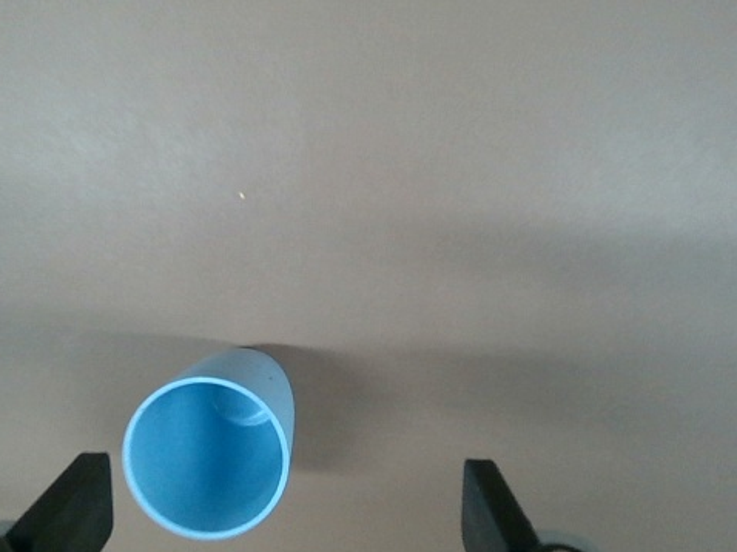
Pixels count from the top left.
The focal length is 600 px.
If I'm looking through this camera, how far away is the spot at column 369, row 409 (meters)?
0.381 m
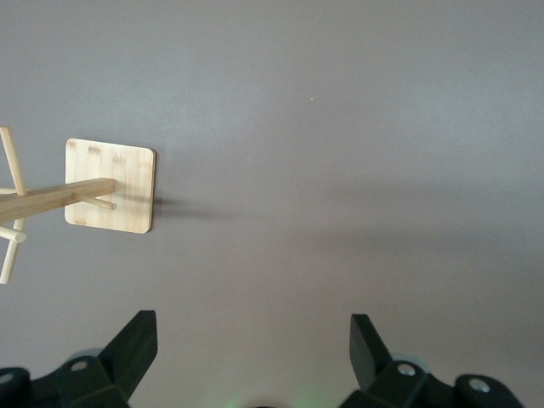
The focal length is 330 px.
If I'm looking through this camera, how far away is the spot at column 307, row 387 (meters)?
0.680 m
